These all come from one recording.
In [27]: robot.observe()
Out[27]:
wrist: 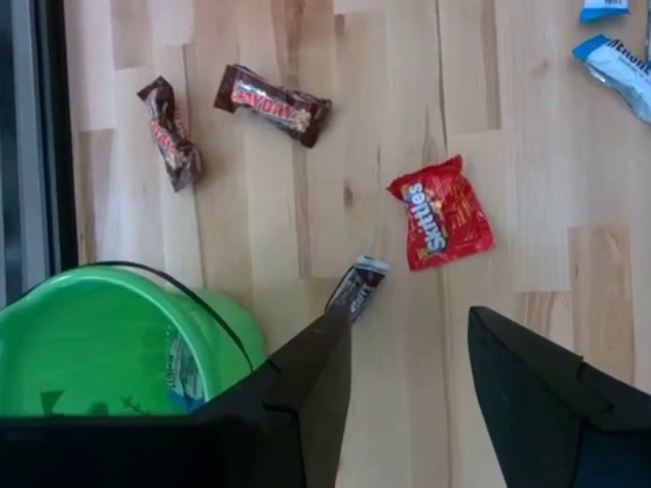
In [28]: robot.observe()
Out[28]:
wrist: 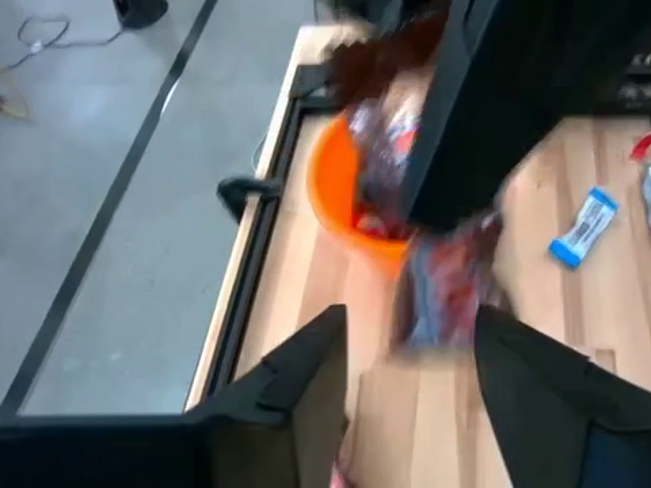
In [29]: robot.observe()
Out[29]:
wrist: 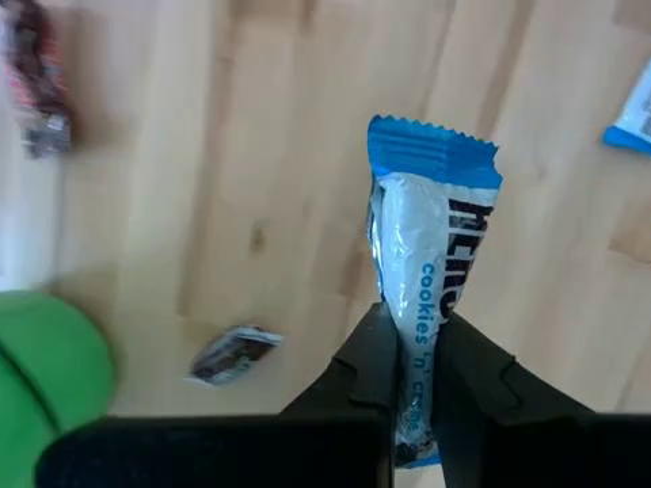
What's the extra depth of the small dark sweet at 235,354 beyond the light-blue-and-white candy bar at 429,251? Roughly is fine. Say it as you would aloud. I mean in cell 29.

Twenty-one centimetres

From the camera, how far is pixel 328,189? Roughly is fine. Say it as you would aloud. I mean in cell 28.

Forty centimetres

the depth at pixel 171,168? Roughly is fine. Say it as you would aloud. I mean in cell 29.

Thirty centimetres

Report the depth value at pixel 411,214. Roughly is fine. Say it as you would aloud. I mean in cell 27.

Thirty-four centimetres

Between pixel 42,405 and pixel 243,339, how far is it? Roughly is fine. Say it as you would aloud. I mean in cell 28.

One hundred thirty-two centimetres

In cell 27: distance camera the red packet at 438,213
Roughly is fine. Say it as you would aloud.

Thirty-three centimetres

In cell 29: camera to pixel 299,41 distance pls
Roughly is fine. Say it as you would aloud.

Twenty-seven centimetres

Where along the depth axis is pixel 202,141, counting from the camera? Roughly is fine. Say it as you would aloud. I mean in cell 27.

Forty-one centimetres

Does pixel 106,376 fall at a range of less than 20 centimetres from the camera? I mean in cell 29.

No

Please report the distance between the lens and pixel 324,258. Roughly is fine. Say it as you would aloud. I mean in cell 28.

Forty-nine centimetres

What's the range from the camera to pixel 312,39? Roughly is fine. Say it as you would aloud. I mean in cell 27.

Thirty-eight centimetres

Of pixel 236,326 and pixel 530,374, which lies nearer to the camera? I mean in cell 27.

Pixel 530,374

